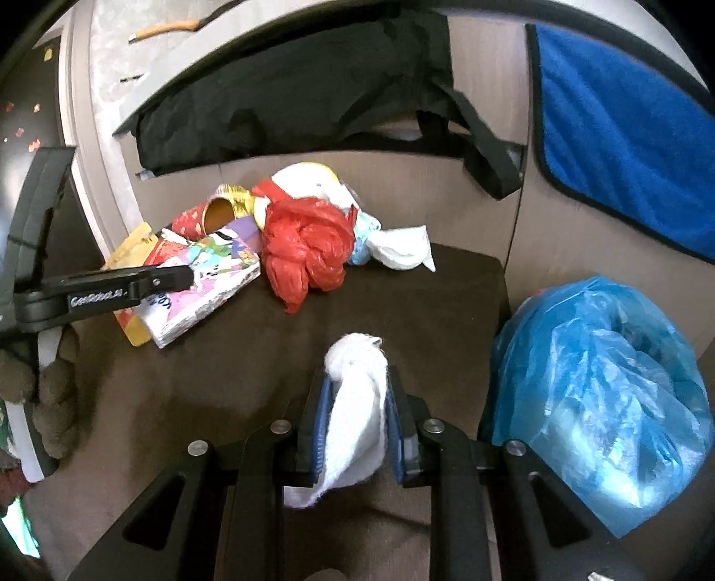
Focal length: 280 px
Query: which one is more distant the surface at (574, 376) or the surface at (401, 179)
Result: Of the surface at (574, 376) and the surface at (401, 179), the one sitting further away is the surface at (401, 179).
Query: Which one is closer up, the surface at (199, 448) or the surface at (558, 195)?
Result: Comparing how far the surface at (199, 448) and the surface at (558, 195) are from the camera, the nearer is the surface at (199, 448).
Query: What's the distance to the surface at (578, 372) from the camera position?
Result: The distance between the lens and the surface at (578, 372) is 12.7 cm.
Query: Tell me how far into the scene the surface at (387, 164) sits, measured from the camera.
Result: The camera sees the surface at (387, 164) at a depth of 27.1 cm.
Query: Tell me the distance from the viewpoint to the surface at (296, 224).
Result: The camera sees the surface at (296, 224) at a depth of 22.3 cm.
